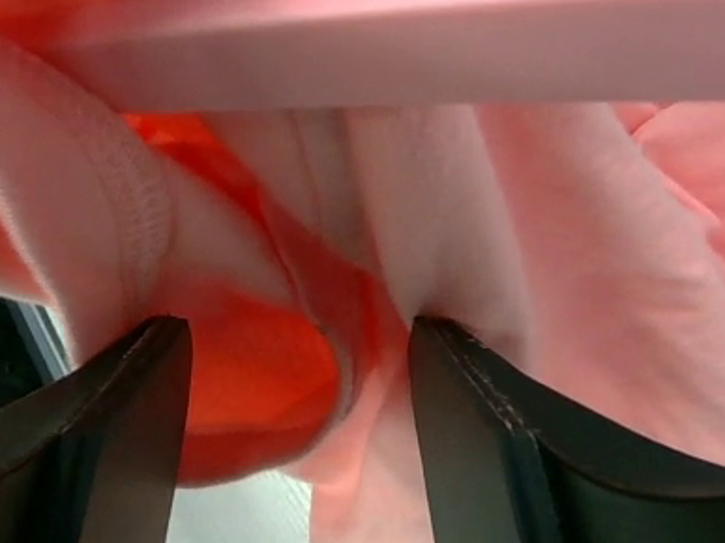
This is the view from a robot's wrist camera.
| range to the t-shirt seen at [266, 403] | 158 mm |
| point [645, 465] camera distance | 76 mm |
| point [285, 523] camera distance | 323 mm |
